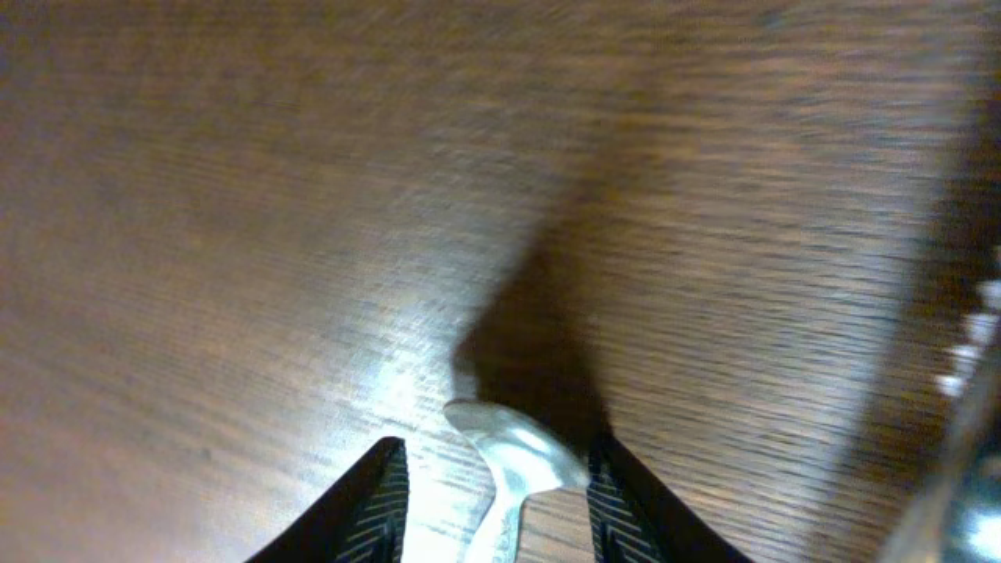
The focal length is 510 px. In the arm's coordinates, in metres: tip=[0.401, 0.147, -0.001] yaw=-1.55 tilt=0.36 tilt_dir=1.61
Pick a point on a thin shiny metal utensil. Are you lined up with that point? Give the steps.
Thin shiny metal utensil: pixel (534, 463)
Where the gripper would land: (508, 439)
Offset right in the picture ≈ 0.005 m
Offset up in the picture ≈ -0.005 m
Picture right, in the arm's axes = (cos(yaw), sin(yaw)) = (cos(-1.55), sin(-1.55)) = (0.021, -1.000)
Picture up, in the arm's axes = (-sin(yaw), cos(yaw)) = (1.000, 0.021)
Move = offset right · picture right + offset up · picture up = 0.005 · (0.021, -1.000) + (-0.005) · (1.000, 0.021) = (-0.005, -0.005) m
Goal = tip + move = (0.401, 0.147) + (-0.005, -0.005) = (0.396, 0.142) m
Distance to move = √((-0.005)² + (-0.005)²) = 0.007 m
Lined up (within 0.02 m)? 0.007 < 0.02, so yes
